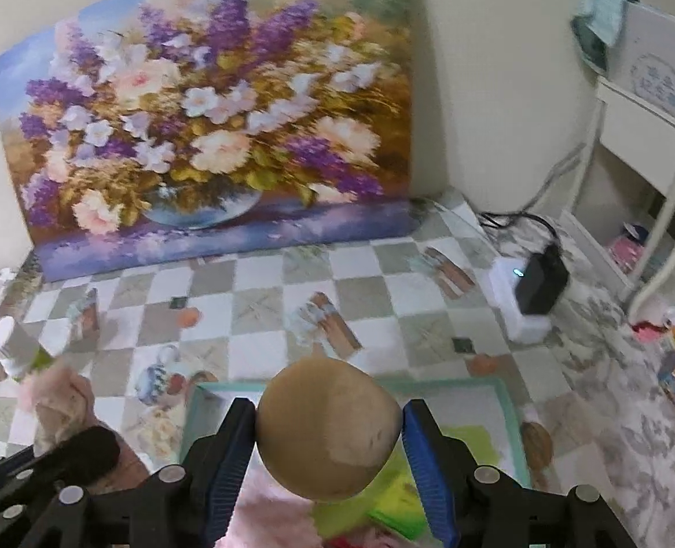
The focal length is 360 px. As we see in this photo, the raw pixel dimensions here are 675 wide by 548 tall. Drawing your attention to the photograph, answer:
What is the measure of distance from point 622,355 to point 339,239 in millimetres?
427

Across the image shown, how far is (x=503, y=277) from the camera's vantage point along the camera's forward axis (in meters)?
0.41

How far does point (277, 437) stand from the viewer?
10.3 centimetres

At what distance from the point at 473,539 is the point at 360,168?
0.44m

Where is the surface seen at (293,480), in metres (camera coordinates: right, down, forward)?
(-0.014, 0.066, 0.100)

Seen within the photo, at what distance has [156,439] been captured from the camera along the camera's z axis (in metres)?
0.29

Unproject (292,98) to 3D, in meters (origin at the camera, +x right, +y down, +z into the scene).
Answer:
(-0.052, -0.216, 0.394)

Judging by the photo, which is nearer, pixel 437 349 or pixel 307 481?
pixel 307 481

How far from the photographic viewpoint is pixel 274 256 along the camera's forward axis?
478 mm

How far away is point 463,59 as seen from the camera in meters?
0.43

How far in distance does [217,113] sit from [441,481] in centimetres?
43.8

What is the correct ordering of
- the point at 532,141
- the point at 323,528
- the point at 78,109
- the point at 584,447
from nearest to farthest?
the point at 323,528 < the point at 584,447 < the point at 78,109 < the point at 532,141

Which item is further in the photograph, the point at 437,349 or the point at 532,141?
the point at 532,141

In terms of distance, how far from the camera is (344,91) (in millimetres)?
397

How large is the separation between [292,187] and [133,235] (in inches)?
9.37

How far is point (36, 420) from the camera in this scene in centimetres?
9.4

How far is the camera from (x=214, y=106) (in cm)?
38.5
